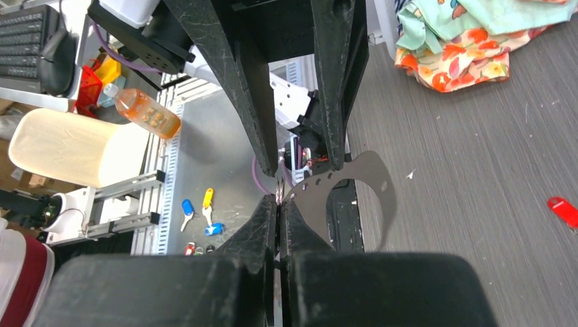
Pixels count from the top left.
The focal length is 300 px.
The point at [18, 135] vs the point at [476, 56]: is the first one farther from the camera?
Yes
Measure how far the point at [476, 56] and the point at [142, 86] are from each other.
104.0 inches
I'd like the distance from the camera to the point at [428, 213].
19.2 inches
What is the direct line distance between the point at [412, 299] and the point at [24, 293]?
41.2 inches
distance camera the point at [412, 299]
1.2 inches
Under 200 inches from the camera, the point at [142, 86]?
Yes
